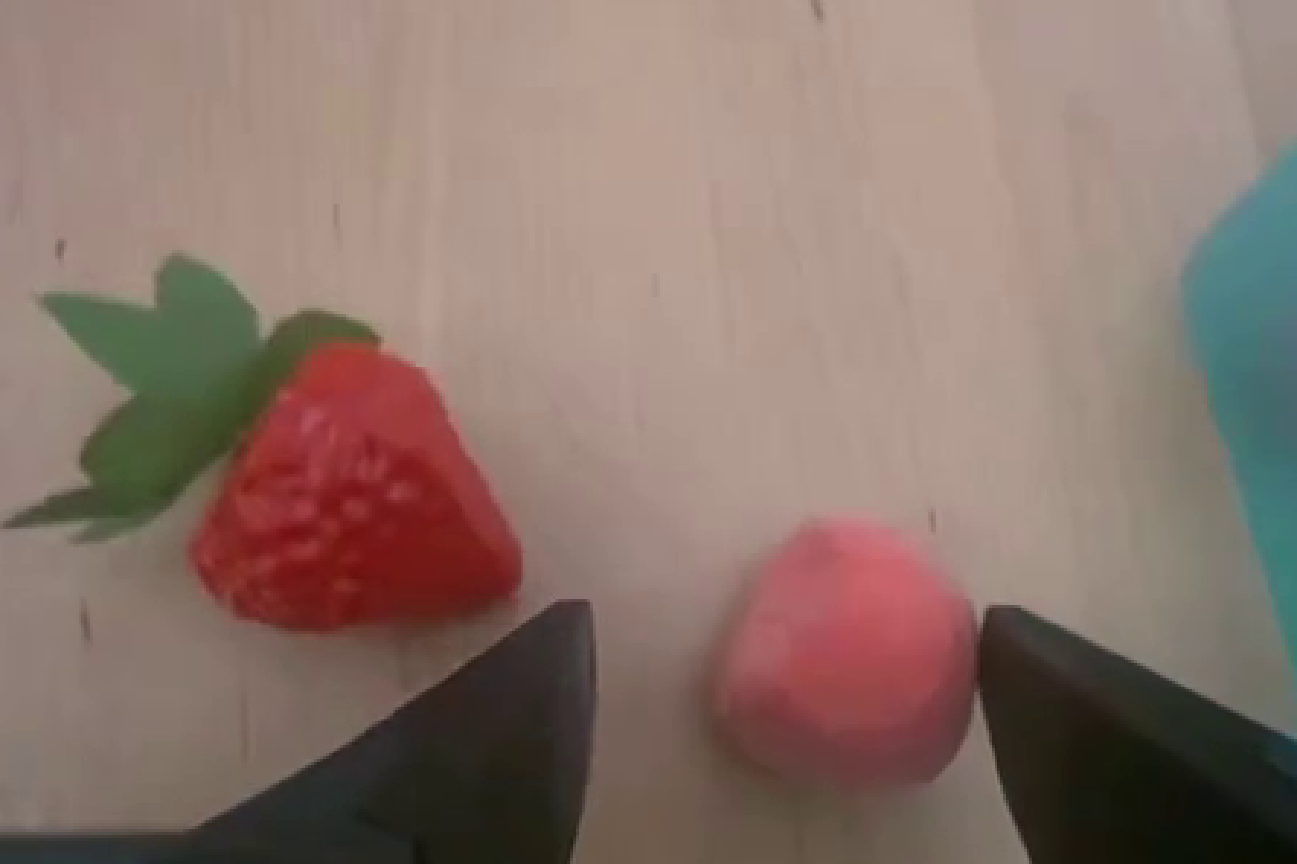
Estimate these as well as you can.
Question: Dragging the pink fruit at [847, 664] to the left in the image: toward the centre or away from the centre?
Answer: toward the centre

Question: Suppose a detector swapped the horizontal pixel positions of the red strawberry at [356, 533] and the pink fruit at [847, 664], with x growing rightward. Would the x-value it gives the red strawberry at [356, 533] be too small or too large?
Answer: too large

Question: Suppose the red strawberry at [356, 533] gets nudged to the right in the picture; would it end up more centred?
Answer: yes

Question: If the image is revealed gradually from the bottom up, which of the pink fruit at [847, 664] or the red strawberry at [356, 533] appears first?
Answer: the pink fruit

